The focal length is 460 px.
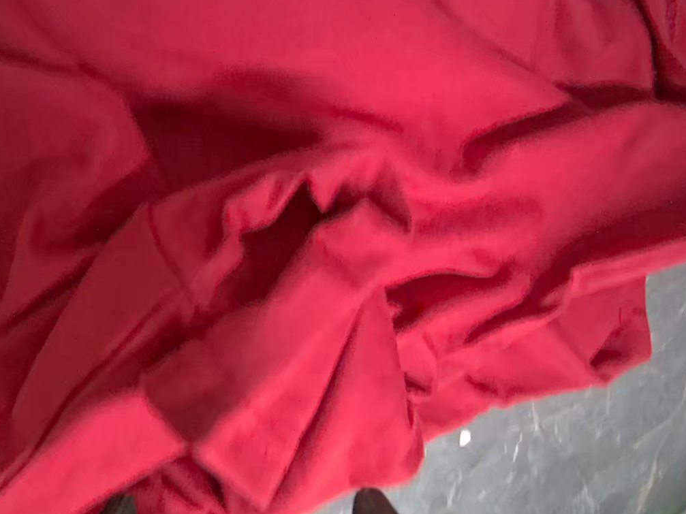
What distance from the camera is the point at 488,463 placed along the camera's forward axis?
10.81 inches

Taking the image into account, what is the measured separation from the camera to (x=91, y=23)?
0.117 metres

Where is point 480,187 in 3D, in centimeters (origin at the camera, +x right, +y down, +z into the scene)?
(5.6, -2.8, 21.6)

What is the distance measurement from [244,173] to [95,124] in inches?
1.64

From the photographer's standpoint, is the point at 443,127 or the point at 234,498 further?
the point at 443,127

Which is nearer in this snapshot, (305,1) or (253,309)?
(253,309)

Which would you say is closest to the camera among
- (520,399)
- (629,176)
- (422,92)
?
(422,92)

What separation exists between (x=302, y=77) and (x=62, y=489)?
0.459 ft

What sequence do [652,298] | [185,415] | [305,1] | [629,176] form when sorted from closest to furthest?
1. [185,415]
2. [305,1]
3. [629,176]
4. [652,298]

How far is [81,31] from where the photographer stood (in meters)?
0.115

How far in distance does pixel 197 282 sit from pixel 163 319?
1.2cm

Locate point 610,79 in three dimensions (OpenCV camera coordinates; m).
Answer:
(0.119, -0.076, 0.244)

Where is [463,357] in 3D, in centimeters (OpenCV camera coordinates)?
(5.4, 4.4, 23.4)

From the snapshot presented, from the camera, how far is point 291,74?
0.518 ft

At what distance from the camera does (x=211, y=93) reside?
14.5 cm

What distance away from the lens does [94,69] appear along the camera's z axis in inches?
4.74

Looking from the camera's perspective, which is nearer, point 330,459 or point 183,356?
point 183,356

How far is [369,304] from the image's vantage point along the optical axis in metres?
0.161

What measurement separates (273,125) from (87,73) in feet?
0.204

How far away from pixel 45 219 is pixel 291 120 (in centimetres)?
8.7

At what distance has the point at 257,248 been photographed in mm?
125

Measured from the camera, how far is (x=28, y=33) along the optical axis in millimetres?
106

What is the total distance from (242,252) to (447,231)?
117mm
